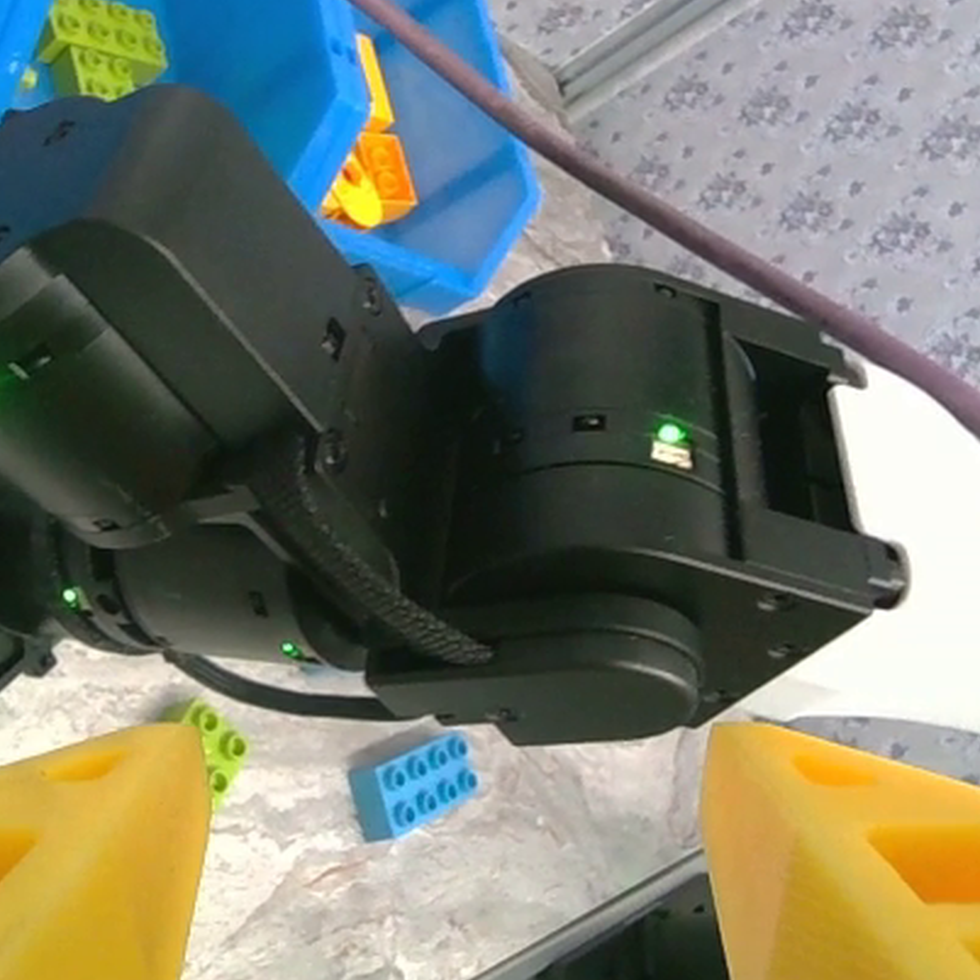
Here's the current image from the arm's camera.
To fit around the blue brick at (410,791), the fingers should spread three centimetres.
The blue brick at (410,791) has a depth from the camera of forty-four centimetres.
